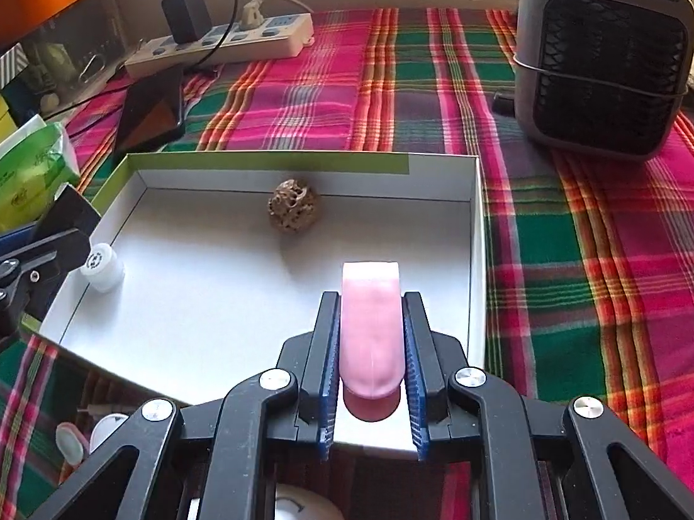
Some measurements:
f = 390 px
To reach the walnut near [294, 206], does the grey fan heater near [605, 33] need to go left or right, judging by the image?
Left.

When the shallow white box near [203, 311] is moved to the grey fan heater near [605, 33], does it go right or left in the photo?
Right.

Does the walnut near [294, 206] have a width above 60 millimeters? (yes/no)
No.

